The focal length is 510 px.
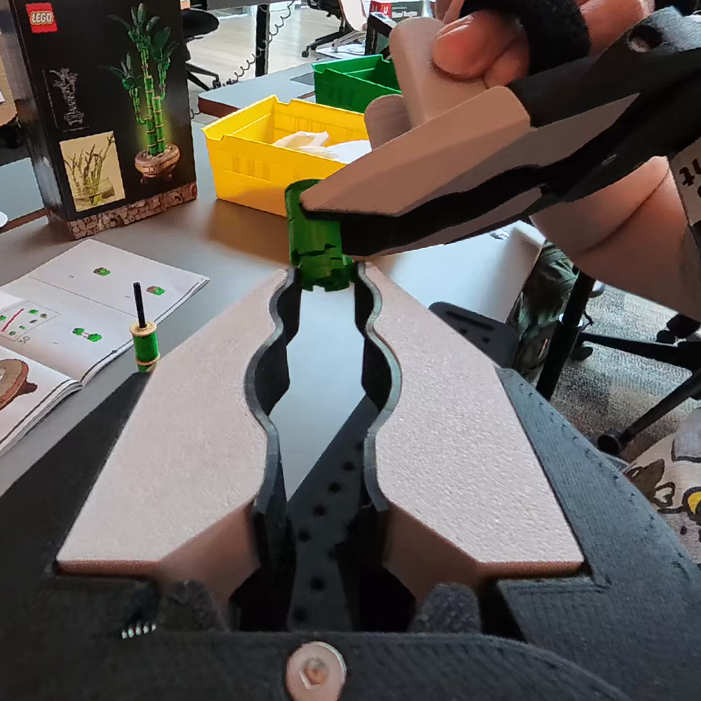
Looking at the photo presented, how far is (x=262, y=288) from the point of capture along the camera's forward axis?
0.120 m

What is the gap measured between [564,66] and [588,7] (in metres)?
0.036

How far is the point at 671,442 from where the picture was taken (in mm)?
300

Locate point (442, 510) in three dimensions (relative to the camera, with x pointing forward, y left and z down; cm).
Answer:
(7.2, -1.2, 2.2)

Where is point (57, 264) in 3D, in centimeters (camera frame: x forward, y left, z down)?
(56.9, 33.5, -9.9)

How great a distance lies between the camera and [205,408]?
0.087 m

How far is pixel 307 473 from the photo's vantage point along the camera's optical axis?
0.385 metres

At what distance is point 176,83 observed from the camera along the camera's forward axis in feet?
2.016

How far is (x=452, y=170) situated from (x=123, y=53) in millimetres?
570

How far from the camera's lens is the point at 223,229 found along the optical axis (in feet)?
2.204

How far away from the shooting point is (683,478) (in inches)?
10.59

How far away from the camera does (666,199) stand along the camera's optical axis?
36.1 centimetres

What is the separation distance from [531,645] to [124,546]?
0.163 feet

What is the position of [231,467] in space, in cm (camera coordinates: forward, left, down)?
(7.7, 1.8, 1.7)

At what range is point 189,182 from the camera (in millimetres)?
702

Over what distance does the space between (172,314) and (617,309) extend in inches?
72.24
